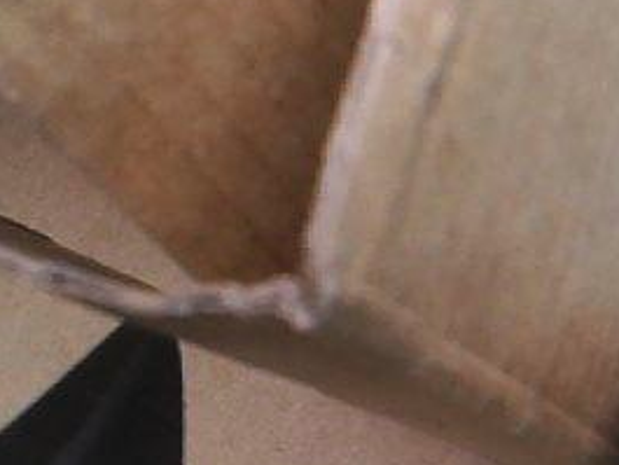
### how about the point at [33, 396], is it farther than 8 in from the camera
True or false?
True.

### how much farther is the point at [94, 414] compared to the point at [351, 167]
The point at [94, 414] is farther by 0.9 in.

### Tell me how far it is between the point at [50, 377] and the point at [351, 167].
I get 9.6 in.

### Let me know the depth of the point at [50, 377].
It's roughly 12.2 in from the lens.

